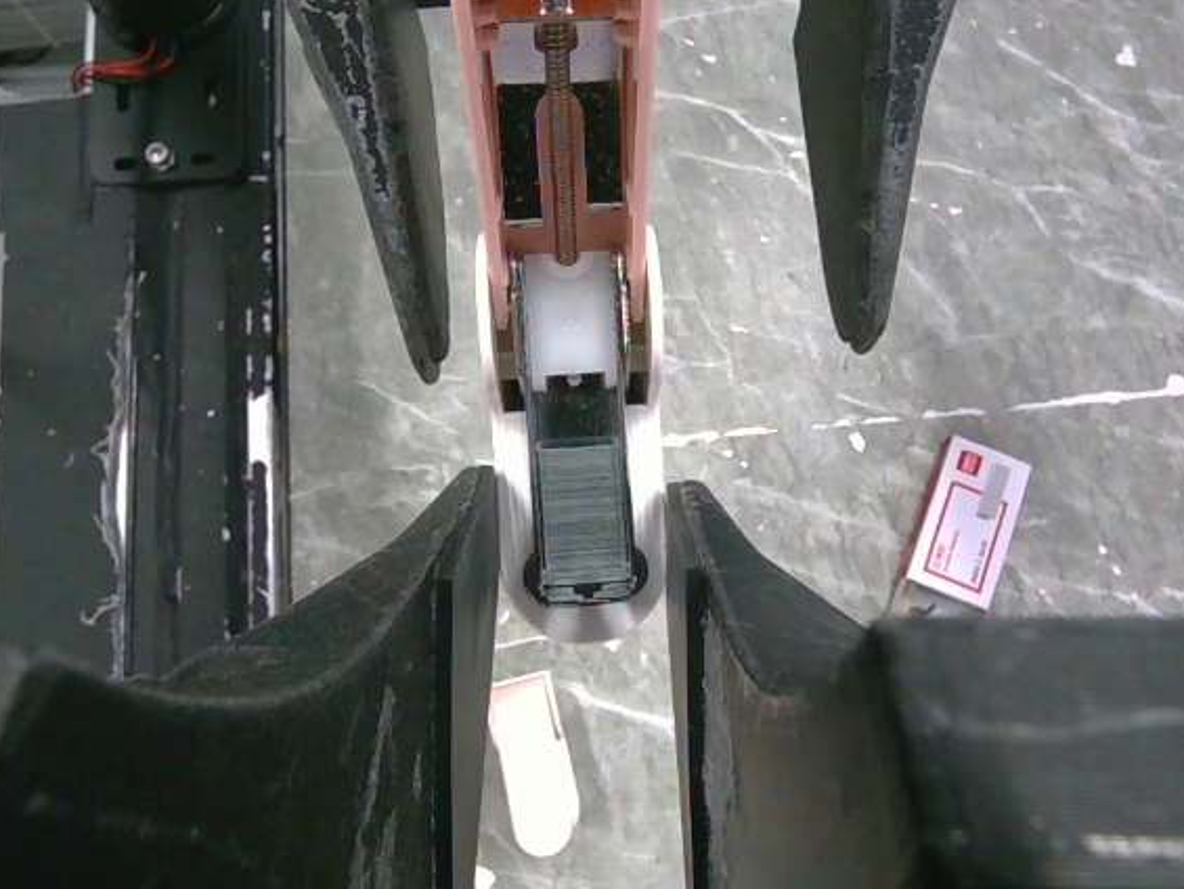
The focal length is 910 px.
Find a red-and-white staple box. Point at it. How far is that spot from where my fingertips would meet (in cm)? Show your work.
Where the fingertips would meet: pixel (591, 496), depth ≈ 14.9 cm
Red-and-white staple box: pixel (969, 525), depth ≈ 39.8 cm
Ahead = object depth - fingertip depth = 39.8 - 14.9 = 24.9 cm
Right of the fingertips ≈ 15.6 cm
Down from the fingertips ≈ 4.4 cm
Straight-line distance = √(ahead² + right² + down²) = √(24.9² + 15.6² + 4.4²) = 29.7 cm
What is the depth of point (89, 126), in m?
0.424
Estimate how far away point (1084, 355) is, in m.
0.434
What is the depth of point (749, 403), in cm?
41.8
